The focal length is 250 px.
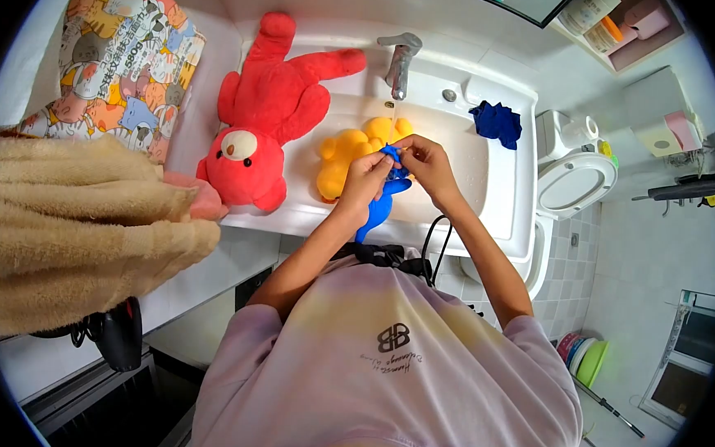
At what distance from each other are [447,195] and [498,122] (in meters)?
0.406

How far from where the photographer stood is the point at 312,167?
0.637 m

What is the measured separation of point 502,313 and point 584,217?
1.832m

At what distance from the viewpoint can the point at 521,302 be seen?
0.929 ft

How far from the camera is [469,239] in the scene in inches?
12.40

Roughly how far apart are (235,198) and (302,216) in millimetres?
148

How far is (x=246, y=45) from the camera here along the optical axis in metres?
0.473

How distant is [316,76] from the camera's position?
0.462 m

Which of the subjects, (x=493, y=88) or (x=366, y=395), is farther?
(x=493, y=88)

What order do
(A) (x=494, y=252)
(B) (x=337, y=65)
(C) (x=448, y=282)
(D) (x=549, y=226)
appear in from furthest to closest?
1. (C) (x=448, y=282)
2. (D) (x=549, y=226)
3. (B) (x=337, y=65)
4. (A) (x=494, y=252)

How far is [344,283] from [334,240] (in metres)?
0.058

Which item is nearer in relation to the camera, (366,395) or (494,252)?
(366,395)

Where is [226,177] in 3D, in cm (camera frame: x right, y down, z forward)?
(-25.5, -8.9, 43.7)

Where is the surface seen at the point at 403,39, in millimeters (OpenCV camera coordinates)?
(83, -327, 356)

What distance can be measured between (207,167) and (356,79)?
413 mm

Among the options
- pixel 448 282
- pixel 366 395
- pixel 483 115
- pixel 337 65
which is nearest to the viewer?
pixel 366 395

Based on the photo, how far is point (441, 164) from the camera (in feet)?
1.039

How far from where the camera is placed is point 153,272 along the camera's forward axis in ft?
0.543

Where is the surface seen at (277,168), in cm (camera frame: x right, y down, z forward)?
(-16.4, -11.2, 49.2)

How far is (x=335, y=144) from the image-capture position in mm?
584

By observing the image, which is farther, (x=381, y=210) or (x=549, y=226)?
(x=549, y=226)

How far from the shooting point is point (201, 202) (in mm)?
376

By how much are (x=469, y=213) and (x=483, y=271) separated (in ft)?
0.276
